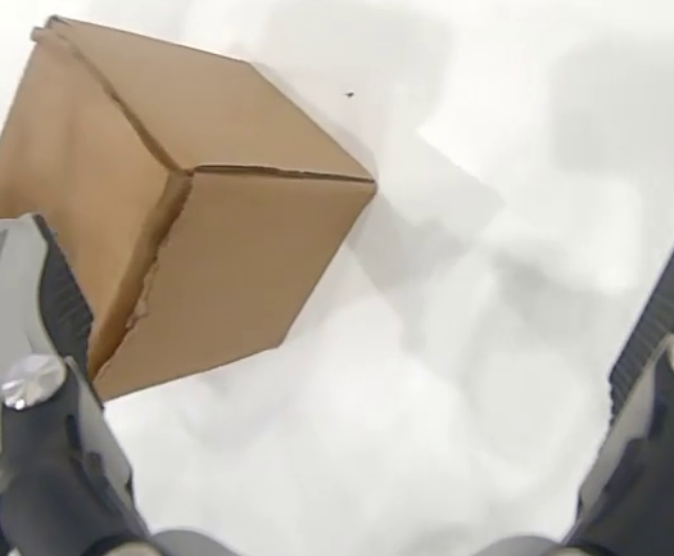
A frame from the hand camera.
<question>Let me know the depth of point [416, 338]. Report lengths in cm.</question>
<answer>20.2 cm</answer>
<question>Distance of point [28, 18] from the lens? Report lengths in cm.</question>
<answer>31.6 cm</answer>
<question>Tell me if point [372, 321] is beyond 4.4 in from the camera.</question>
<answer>yep</answer>
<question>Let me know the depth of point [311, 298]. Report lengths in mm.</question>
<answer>225 mm</answer>
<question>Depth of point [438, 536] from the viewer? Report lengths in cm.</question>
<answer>20.6 cm</answer>
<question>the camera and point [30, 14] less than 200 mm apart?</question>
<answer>nope</answer>
